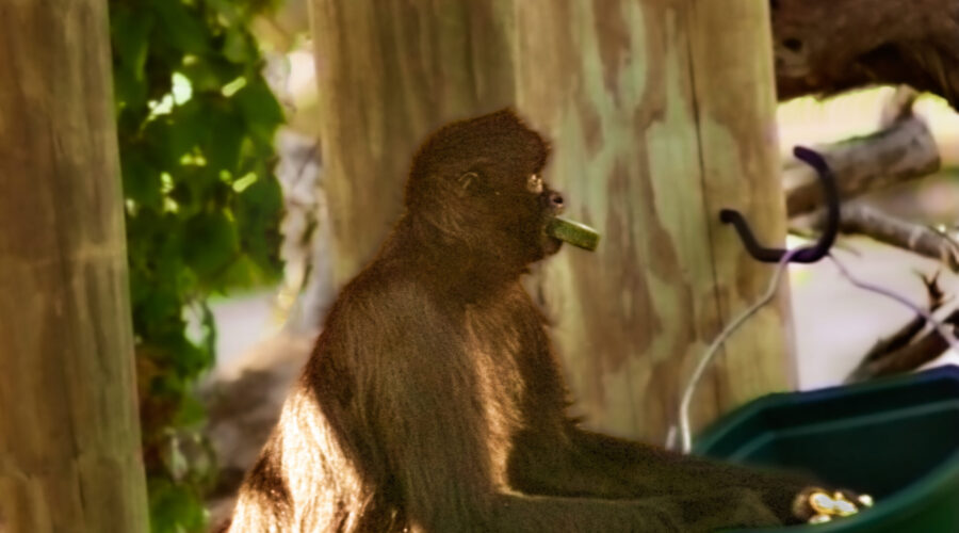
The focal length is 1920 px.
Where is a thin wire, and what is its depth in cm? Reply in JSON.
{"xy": [719, 342], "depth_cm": 154.7}
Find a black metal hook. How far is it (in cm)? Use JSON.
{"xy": [827, 230], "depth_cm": 153.0}
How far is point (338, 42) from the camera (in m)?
1.389
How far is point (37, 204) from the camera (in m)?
1.423
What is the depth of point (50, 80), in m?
1.429
